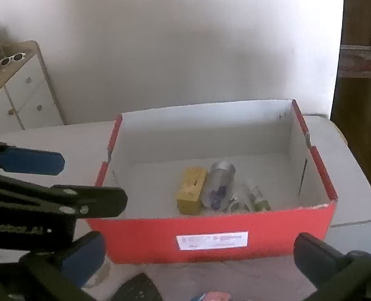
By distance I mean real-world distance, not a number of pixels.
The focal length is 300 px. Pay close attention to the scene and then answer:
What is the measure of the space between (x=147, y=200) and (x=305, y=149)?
252 millimetres

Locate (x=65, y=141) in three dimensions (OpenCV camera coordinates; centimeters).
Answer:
(-26.6, -2.0, 64.6)

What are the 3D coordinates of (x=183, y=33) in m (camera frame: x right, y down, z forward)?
(-0.009, -0.475, 1.182)

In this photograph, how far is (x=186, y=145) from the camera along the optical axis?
0.52 meters

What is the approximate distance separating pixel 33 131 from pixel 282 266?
639 millimetres

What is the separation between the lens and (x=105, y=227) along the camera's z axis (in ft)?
1.09

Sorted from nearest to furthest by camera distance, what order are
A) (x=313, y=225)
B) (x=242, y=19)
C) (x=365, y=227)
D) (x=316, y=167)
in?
(x=313, y=225) → (x=316, y=167) → (x=365, y=227) → (x=242, y=19)

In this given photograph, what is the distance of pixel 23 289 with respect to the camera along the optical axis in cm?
7.5

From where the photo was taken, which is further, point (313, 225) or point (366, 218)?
point (366, 218)

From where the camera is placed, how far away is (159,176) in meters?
0.52

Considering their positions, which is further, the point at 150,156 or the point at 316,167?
the point at 150,156

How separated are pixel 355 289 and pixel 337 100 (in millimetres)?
2250

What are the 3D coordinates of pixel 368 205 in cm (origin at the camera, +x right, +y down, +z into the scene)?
(28.1, 8.3, 41.0)

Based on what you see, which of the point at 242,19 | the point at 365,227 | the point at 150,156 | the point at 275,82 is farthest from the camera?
the point at 275,82

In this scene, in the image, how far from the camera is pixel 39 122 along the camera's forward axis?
1209 mm

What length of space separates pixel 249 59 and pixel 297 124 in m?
0.88

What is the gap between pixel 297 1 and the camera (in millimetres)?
1057

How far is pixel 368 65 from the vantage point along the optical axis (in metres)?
2.37

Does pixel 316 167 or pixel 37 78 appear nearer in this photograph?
pixel 316 167

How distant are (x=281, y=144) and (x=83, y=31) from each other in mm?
1018

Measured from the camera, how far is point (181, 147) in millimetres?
524

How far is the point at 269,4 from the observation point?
1.08 meters

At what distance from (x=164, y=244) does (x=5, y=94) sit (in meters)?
0.94
